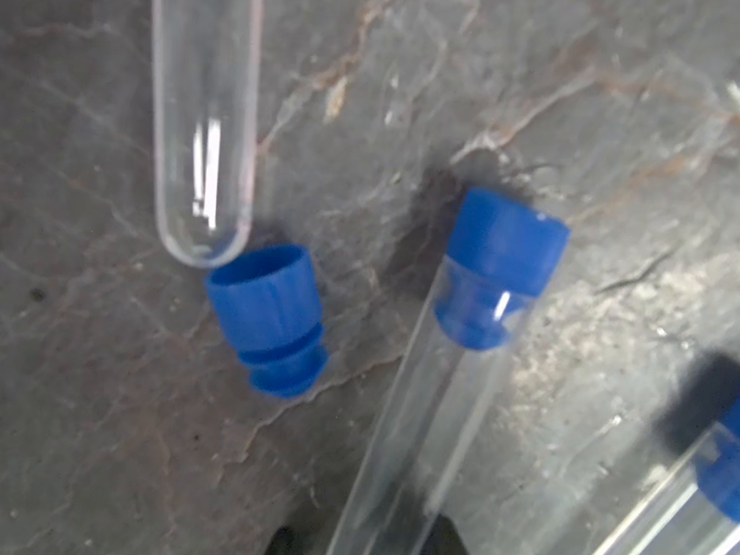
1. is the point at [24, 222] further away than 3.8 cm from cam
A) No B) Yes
B
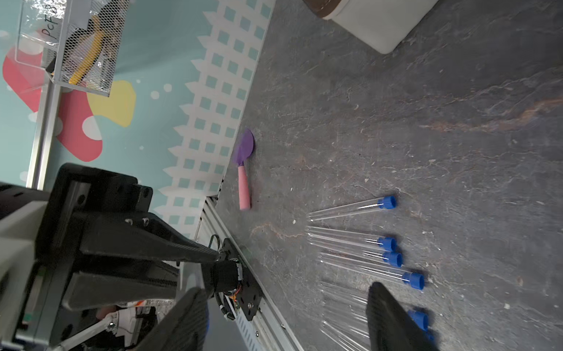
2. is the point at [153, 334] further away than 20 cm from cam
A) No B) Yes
A
